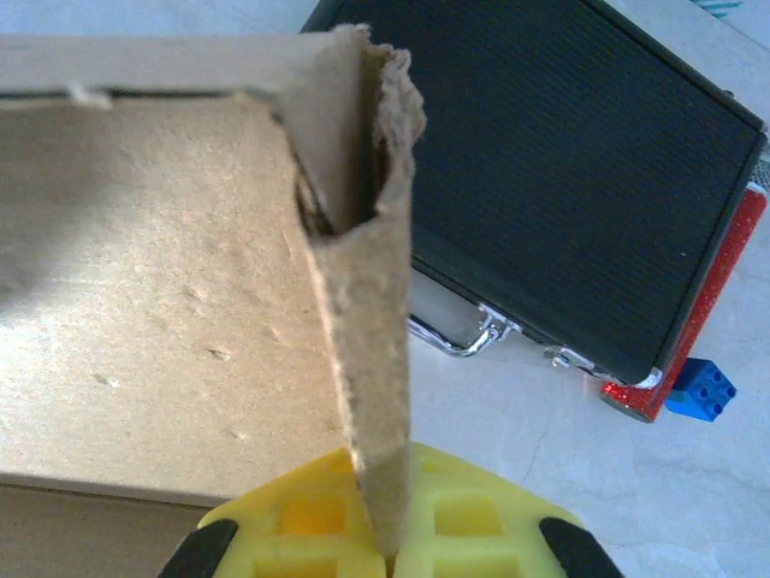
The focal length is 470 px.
Which side of the image should the blue brick at (702, 391) move toward to become horizontally centred?
left

Is the blue brick at (702, 391) more than 0.9 in wide from edge to edge?
Yep.

For the blue brick at (702, 391) to end up at the black case at (584, 163), does it shift right or left?
left

